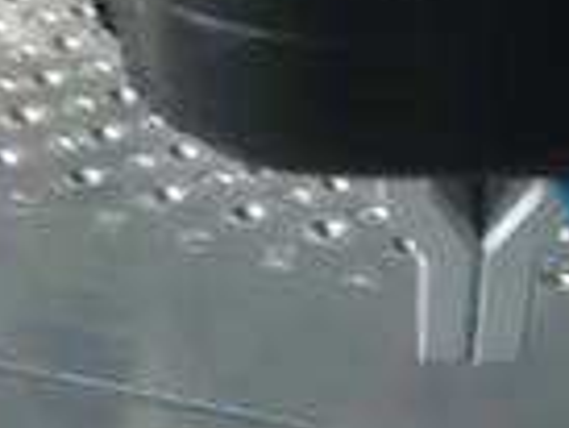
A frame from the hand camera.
Q: Need depth of point (151, 193) from the camera.
A: 0.309 m
B: 0.176 m
A: A
Q: Could you estimate how far point (242, 201) is from the camera?
A: 0.313 m
B: 0.603 m
A: A
Q: Report the depth value at point (230, 359).
A: 0.056 m
B: 0.266 m
C: 0.579 m
D: 0.122 m
A: B
Q: Under 0.5 m from the camera, point (151, 371)?
A: No
B: Yes
A: B
Q: Checking: how far is point (6, 176) from my camera right now?
A: 0.305 m
B: 0.556 m
C: 0.167 m
A: A
Q: Between point (126, 317) and point (255, 176), which is further from where the shot was taken?
A: point (255, 176)
B: point (126, 317)
A: A
Q: Please compute the straight-line distance between point (6, 176) and point (151, 371).
A: 0.072 m
B: 0.039 m
A: A
